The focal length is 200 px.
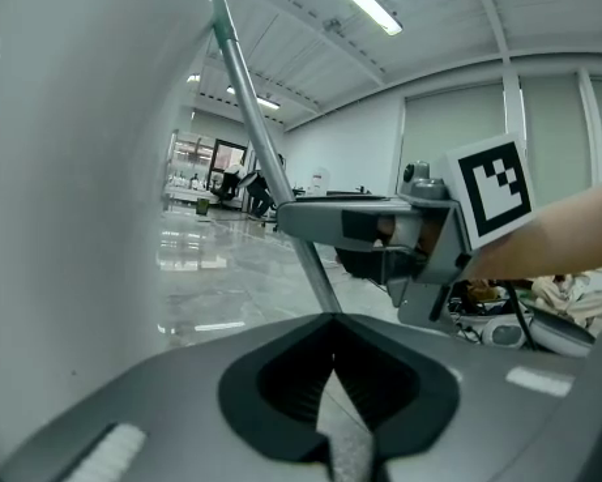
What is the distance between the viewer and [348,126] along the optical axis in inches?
131.03

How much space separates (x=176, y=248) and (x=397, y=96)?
3502mm

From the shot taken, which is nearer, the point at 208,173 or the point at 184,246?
the point at 184,246

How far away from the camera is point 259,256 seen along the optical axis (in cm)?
137.6

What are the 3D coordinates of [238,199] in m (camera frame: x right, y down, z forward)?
(-1.690, -1.093, 5.154)

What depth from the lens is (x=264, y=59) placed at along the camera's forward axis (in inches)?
99.75

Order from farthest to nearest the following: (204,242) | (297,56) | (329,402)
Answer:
1. (297,56)
2. (204,242)
3. (329,402)

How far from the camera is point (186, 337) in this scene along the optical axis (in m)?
0.486

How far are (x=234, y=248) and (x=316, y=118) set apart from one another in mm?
4148

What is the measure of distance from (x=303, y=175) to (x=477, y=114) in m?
3.654

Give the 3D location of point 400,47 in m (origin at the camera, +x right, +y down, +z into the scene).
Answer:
(1.205, -2.526, 1.645)

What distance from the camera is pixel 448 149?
76.13 inches

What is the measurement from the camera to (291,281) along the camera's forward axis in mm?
1012

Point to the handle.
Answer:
(260, 150)

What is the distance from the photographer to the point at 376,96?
2.735 m

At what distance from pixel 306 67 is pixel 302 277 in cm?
343.3

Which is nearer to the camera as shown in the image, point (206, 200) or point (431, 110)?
point (431, 110)

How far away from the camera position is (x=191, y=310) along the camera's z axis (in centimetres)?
61.6
